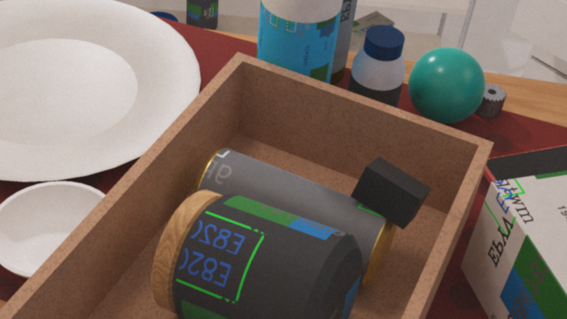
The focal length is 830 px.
How far into the scene is the gear at <491, 101>, counting from the camera?
Measured from the camera, the gear at <491, 101> is 0.700 meters away.
Depth of the block at <390, 192> from the viewer?
In this image, the depth of the block at <390, 192> is roughly 0.528 meters.
Range to the ball at <446, 85>?
Measured from the camera, the ball at <446, 85> is 0.657 meters away.
For this image, is the camera closer to pixel <281, 278> or not, when compared with pixel <146, 278>? True or false?
true
Which is at less depth: the bowl at <38, 223> or pixel <343, 73>?
In the depth comparison of the bowl at <38, 223> and pixel <343, 73>, the closer one is the bowl at <38, 223>.
How much more distant from the viewpoint is pixel <175, 76> than pixel <535, 279>?
How much farther pixel <175, 76> is than pixel <535, 279> from the camera: 0.203 meters.
What is the Euclidean distance between the ball at <446, 85> and the bowl at <38, 223>?
The distance from the ball at <446, 85> to the bowl at <38, 223> is 0.329 meters.
